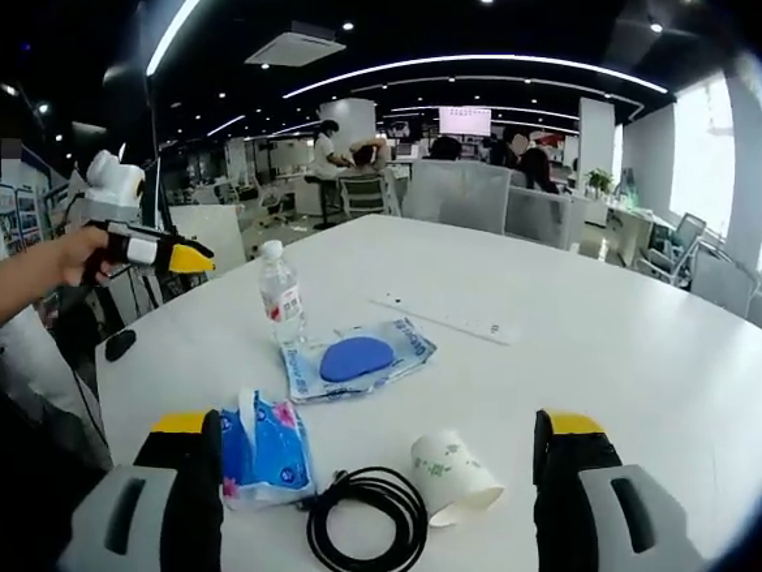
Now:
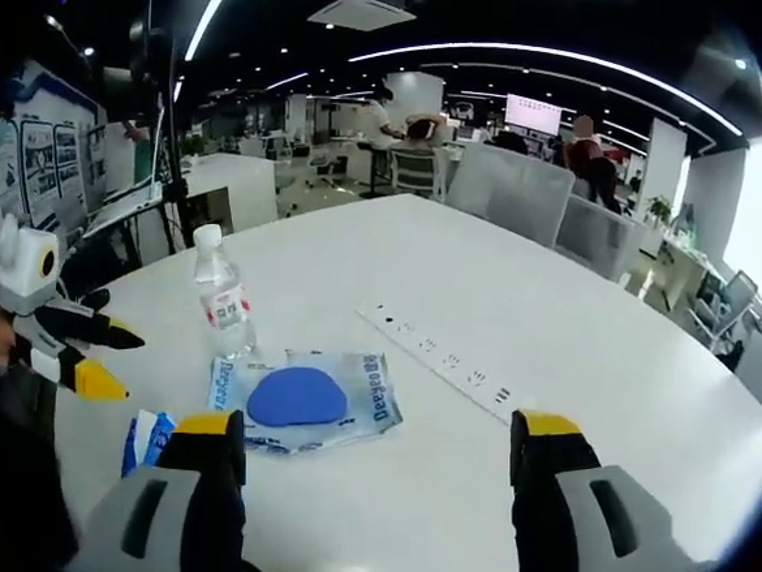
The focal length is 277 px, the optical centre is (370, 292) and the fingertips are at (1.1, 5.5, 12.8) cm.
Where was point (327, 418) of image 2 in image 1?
[383, 364]
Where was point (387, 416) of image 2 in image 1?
[425, 349]
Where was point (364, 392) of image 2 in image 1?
[402, 341]
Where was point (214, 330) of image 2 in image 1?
[277, 324]
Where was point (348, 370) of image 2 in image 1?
[385, 332]
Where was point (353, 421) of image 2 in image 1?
[402, 360]
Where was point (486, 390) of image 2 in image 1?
[483, 327]
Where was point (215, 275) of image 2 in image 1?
[280, 276]
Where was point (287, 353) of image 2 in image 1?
[336, 332]
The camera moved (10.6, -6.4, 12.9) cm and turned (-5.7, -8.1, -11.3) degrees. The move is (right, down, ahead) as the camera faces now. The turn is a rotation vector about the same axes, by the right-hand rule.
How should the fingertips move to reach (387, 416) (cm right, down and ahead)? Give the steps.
In image 1: (425, 349)
Lens distortion: too large to triangulate
Depth by eye: about 27.3 cm
Right of the camera: about 1.7 cm
Down from the camera: about 13.2 cm
From the fingertips = (right, down, depth) - fingertips = (1.7, 13.2, 27.3) - (1.1, 5.5, 12.8) = (0.6, 7.7, 14.5) cm
Between the fingers? no
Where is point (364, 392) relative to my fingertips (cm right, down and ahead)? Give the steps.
In image 1: (402, 341)
Lens distortion: small
Corrected for the turn = (402, 341) rotated by (5.7, 8.1, 11.3) degrees = (434, 323)
Shift in x = 434 - 364 = 70 px
Pixels from centre = 434 - 370 = 64 px
Depth = (focal length * move right - pixels from centre * move ahead) / shift = (277 * 10.6 - 64 * 12.9) / 70 = (2936.2 - 825.6) / 70 = 2110.6 / 70 = 30.2 cm
Right of the camera: about -0.8 cm
Down from the camera: about 11.5 cm
From the fingertips = (right, down, depth) - fingertips = (-0.8, 11.5, 30.2) - (1.1, 5.5, 12.8) = (-1.9, 6.0, 17.4) cm
Between the fingers? no
